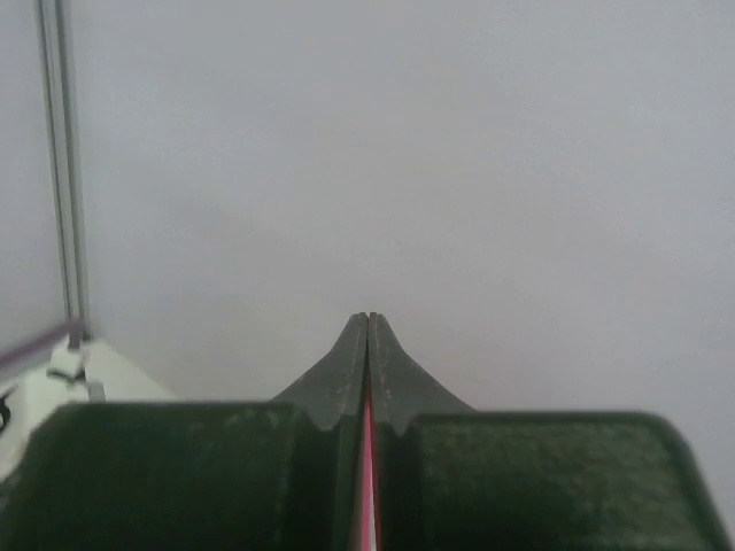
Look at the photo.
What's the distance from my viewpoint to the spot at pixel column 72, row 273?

79 cm.

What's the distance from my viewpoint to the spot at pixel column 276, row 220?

54 cm.

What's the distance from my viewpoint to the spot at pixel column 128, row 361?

82 cm.

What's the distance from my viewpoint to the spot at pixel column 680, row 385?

40 cm.

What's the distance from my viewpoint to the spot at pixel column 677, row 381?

40 cm.

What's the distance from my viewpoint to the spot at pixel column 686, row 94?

33 cm.

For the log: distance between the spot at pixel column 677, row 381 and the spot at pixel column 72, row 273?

90 cm.

